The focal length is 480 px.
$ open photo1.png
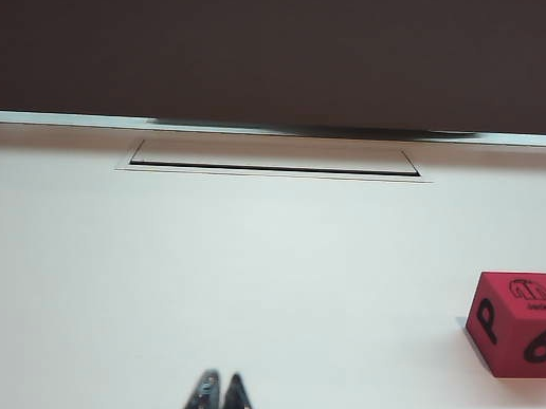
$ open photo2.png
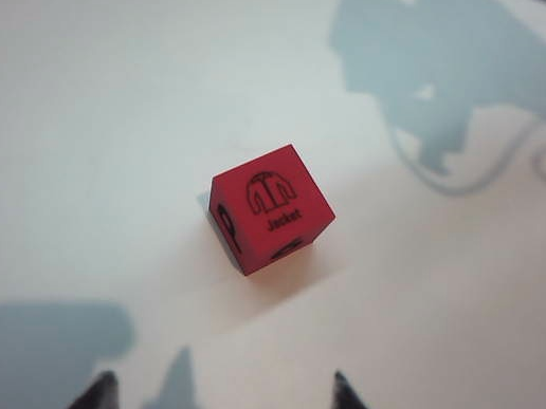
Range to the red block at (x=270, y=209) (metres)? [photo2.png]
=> 0.261
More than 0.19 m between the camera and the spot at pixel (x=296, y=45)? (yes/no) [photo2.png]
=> yes
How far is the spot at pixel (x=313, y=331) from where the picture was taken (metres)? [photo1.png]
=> 0.355
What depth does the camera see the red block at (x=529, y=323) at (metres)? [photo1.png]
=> 0.304
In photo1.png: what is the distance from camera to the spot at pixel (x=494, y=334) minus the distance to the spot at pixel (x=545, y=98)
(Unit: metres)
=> -0.389
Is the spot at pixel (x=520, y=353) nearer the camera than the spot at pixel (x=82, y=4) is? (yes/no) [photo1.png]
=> yes
